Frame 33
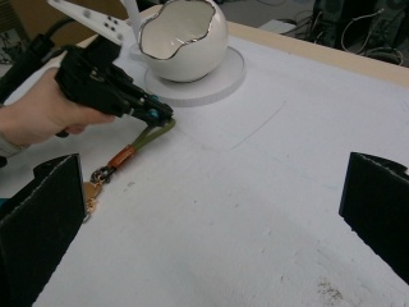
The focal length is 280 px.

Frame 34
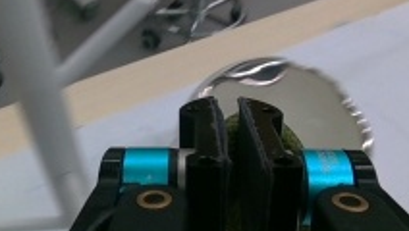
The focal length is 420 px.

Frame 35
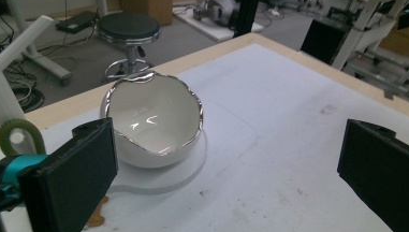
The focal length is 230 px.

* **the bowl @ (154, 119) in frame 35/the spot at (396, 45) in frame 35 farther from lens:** The spot at (396, 45) in frame 35
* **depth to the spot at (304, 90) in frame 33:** 40.4 centimeters
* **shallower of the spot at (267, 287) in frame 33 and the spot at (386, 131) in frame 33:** The spot at (267, 287) in frame 33
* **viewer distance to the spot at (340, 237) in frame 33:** 25.8 centimeters
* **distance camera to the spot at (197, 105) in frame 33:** 41.0 centimeters
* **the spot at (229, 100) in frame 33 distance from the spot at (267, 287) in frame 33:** 25.9 centimeters
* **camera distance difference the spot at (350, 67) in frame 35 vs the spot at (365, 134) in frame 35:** 207.7 centimeters
